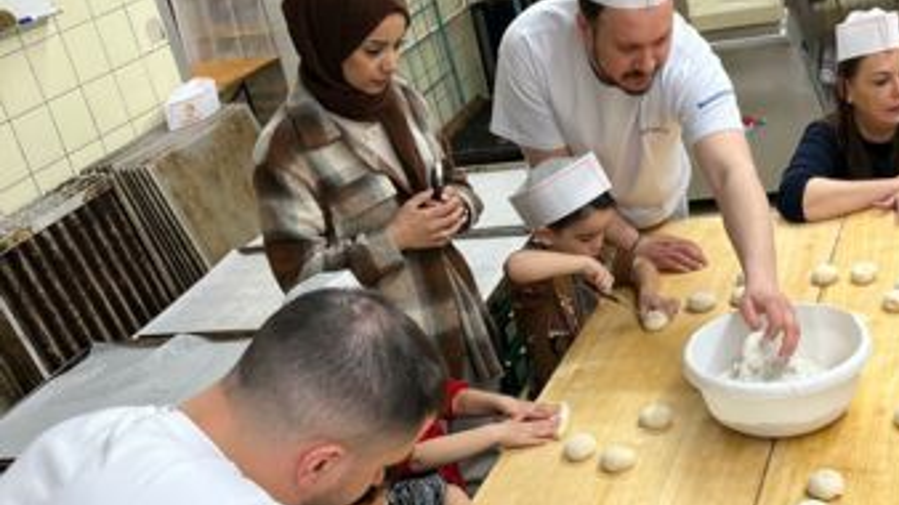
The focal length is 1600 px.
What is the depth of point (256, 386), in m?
2.27
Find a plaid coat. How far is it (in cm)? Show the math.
Position in the image: (355, 219)
Endpoints: (269, 123), (498, 376)
Size in pixels = √((498 − 269)² + (376 − 123)²) = 341 px
Actual size ≈ 68.7 cm
Depth = focal length × actual size ÷ size in pixels = 1600 × 68.7 ÷ 341 = 322.3 cm
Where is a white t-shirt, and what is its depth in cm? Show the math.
Position in the image: (607, 112)
Endpoints: (498, 57), (740, 128)
Size in pixels = √((740 − 498)² + (128 − 57)²) = 252 px
Actual size ≈ 55.0 cm
Depth = focal length × actual size ÷ size in pixels = 1600 × 55.0 ÷ 252 = 349.2 cm
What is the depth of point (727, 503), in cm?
276.4
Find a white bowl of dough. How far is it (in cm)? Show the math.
Position in the image: (785, 392)
Endpoints: (692, 384), (868, 357)
Size in pixels = √((868 − 692)² + (384 − 357)²) = 178 px
Actual size ≈ 31.5 cm
Depth = focal length × actual size ÷ size in pixels = 1600 × 31.5 ÷ 178 = 283.1 cm
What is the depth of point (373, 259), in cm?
321.8
